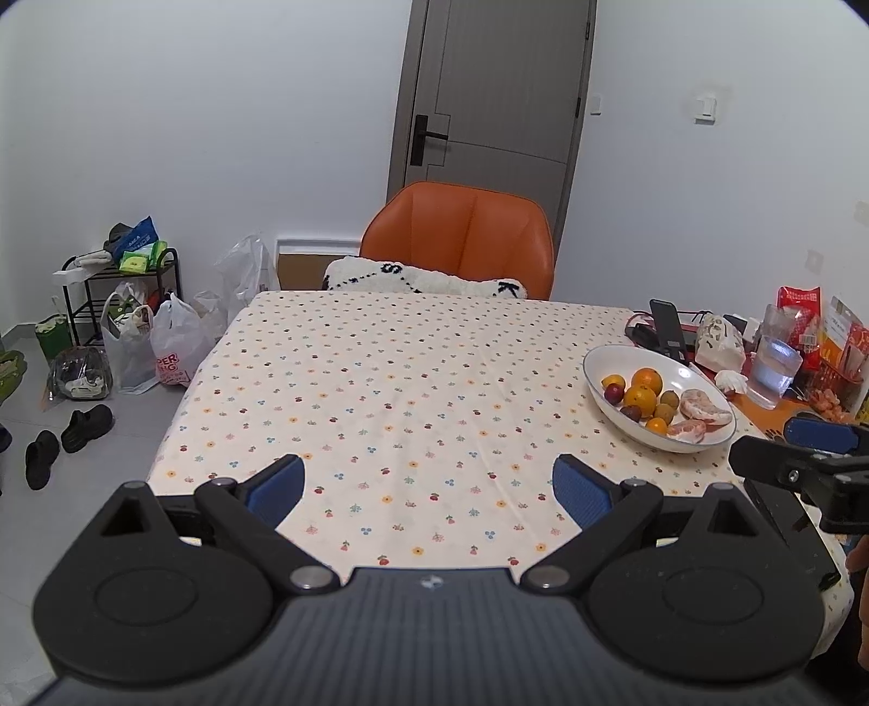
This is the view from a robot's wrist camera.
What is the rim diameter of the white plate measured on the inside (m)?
0.19 m

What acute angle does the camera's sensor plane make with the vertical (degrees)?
29°

